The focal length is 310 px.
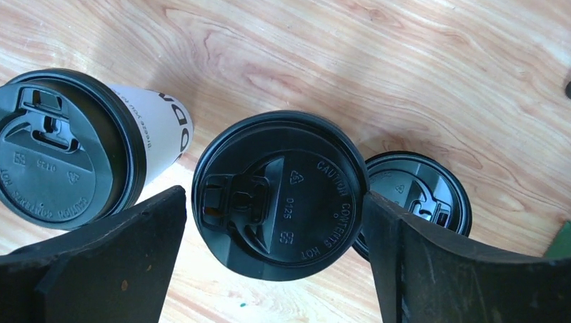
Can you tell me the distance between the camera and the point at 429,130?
0.810 feet

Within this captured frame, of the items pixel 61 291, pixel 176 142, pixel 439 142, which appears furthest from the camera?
pixel 439 142

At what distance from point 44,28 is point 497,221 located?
42.0 cm

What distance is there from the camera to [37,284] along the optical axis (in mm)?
61

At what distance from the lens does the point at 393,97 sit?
0.800ft

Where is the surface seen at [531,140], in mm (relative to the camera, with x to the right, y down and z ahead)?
(195, -17, 241)

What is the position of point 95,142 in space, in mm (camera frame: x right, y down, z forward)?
(-90, -9, 145)

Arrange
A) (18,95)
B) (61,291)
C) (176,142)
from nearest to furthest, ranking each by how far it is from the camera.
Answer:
(61,291), (18,95), (176,142)

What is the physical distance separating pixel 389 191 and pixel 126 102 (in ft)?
0.627

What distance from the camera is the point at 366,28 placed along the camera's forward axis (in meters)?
0.233

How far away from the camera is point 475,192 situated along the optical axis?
25.5 cm

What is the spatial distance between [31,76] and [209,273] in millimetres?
219

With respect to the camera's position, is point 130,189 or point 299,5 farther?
point 299,5

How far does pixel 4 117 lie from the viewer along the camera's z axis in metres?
0.149

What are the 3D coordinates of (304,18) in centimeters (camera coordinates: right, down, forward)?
(1.5, -11.1, 23.6)

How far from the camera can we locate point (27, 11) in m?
0.256

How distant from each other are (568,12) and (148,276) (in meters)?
0.312

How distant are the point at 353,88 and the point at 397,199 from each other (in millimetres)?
94

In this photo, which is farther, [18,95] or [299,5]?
[299,5]

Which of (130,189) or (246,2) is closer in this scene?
(130,189)

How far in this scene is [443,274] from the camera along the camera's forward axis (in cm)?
7.0

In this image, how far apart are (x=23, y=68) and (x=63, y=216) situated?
0.627ft

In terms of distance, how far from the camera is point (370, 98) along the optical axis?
0.806ft
